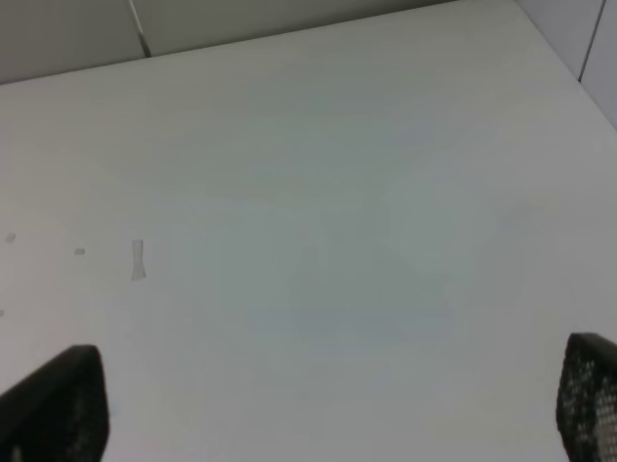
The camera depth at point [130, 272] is 462 mm.
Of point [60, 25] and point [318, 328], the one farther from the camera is point [60, 25].
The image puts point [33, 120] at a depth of 592 mm.
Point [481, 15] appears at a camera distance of 651 mm.
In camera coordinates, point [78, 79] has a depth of 631 mm.
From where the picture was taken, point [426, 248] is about 454 mm away.
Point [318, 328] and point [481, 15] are 423 mm apart.
